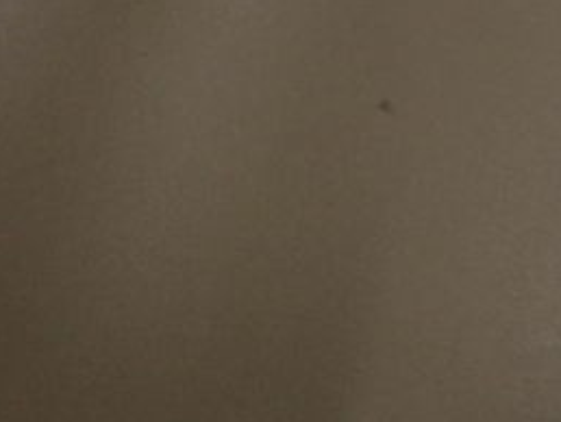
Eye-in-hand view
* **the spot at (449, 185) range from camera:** 25 cm
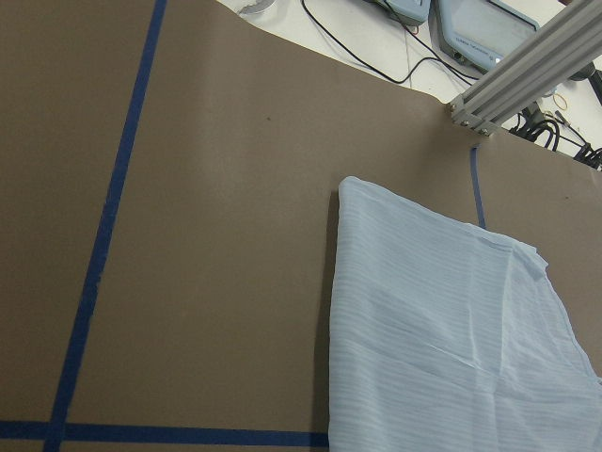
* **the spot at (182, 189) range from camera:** 36 cm
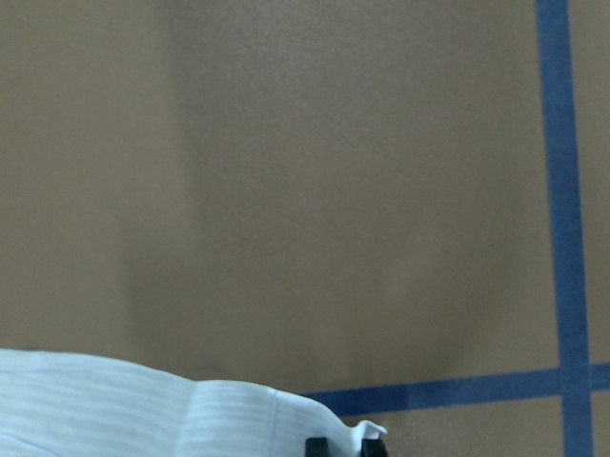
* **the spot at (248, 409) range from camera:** 15 cm
